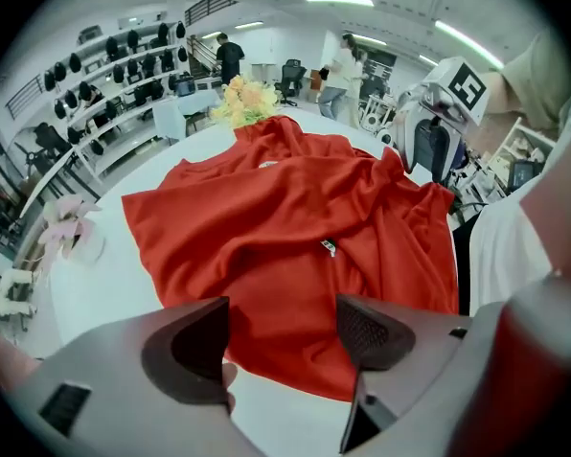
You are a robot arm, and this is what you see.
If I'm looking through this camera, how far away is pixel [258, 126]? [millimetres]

257

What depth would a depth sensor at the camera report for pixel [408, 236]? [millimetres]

158

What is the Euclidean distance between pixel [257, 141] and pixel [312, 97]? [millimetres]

4939

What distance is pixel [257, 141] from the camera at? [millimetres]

230

